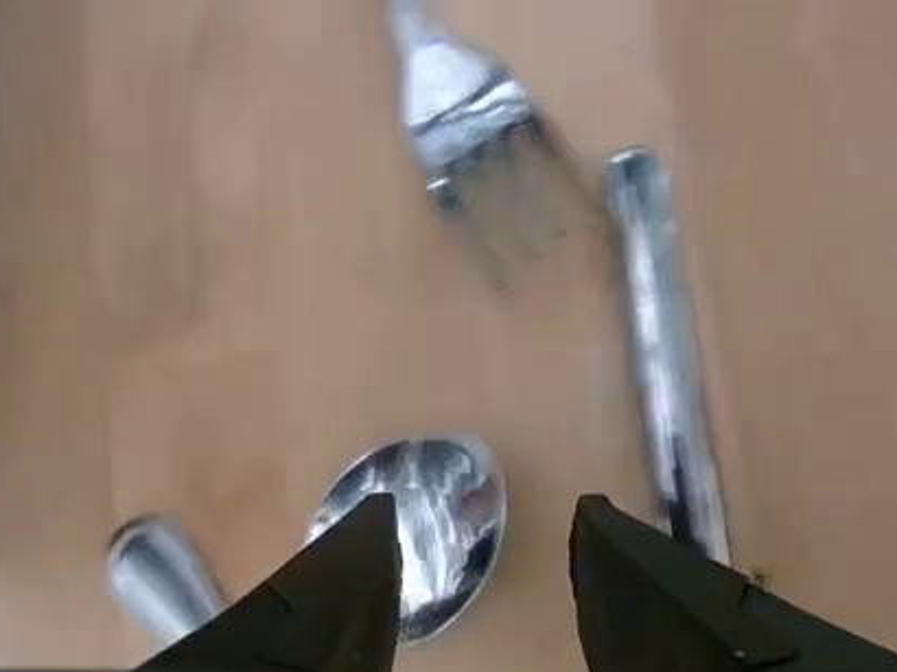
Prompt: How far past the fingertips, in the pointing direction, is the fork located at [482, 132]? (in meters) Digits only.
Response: 0.070

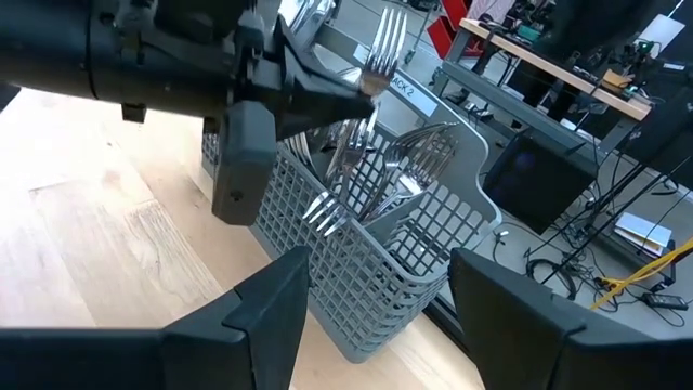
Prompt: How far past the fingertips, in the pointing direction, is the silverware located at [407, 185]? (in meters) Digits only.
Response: 0.190

